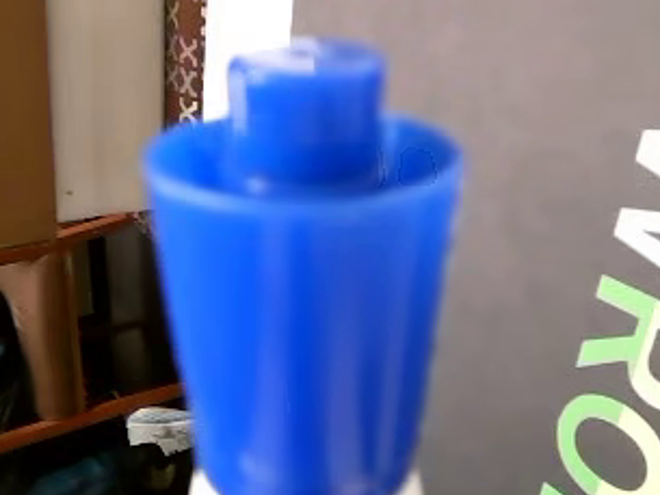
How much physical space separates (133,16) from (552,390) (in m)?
0.59

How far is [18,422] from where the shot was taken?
1.76 meters

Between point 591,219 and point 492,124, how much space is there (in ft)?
0.16

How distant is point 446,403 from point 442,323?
1.32 inches

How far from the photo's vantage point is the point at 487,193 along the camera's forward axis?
0.879 feet

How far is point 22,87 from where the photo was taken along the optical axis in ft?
2.19

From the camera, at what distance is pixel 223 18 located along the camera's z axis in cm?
38.8

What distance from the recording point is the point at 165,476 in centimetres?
197.9

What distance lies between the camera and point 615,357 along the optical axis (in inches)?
9.37

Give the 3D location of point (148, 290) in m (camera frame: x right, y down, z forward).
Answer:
(-0.531, 0.126, 2.182)

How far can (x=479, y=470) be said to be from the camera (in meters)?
0.30

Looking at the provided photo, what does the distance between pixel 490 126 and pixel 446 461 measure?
0.455 feet

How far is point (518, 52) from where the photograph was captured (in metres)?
0.25

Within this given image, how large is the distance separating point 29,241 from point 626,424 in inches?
24.87

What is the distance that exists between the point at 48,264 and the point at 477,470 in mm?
1540

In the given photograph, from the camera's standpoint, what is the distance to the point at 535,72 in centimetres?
24.4

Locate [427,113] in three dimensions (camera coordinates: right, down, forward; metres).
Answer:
(0.037, -0.051, 0.285)

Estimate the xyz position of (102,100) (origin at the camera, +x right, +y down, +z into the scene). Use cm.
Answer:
(-22.0, -14.2, 72.4)
